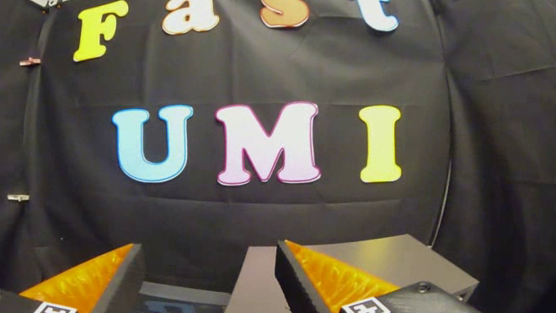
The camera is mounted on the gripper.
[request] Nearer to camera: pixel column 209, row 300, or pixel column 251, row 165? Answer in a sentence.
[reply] Between pixel column 209, row 300 and pixel column 251, row 165, the one that comes first in depth is pixel column 209, row 300.
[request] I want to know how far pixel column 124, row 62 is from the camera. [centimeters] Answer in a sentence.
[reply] The distance from the camera to pixel column 124, row 62 is 92.7 cm.
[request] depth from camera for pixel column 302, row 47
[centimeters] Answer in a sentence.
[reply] Pixel column 302, row 47 appears at a camera distance of 98.7 cm.
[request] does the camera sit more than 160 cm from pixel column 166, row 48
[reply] no
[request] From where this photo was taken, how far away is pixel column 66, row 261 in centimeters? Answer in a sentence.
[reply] Looking through the camera, pixel column 66, row 261 is about 89.8 cm away.
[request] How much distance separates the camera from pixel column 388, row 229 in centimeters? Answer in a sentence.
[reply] The depth of pixel column 388, row 229 is 96.4 cm.
